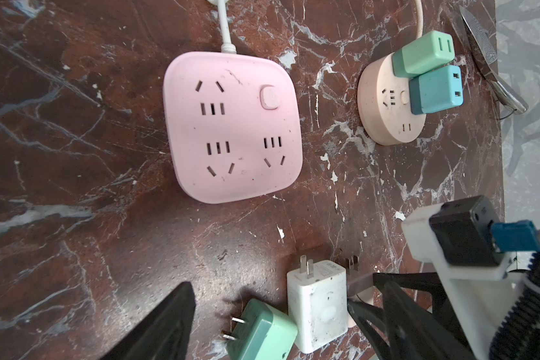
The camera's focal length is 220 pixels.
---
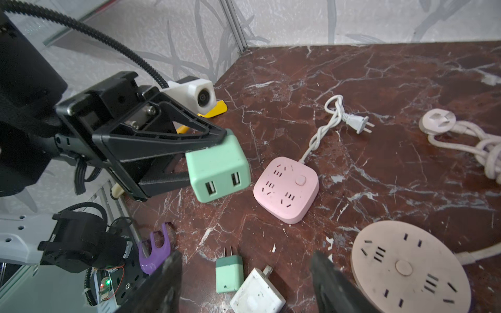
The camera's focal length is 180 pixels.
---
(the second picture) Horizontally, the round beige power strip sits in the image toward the right.
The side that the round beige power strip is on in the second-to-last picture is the right.
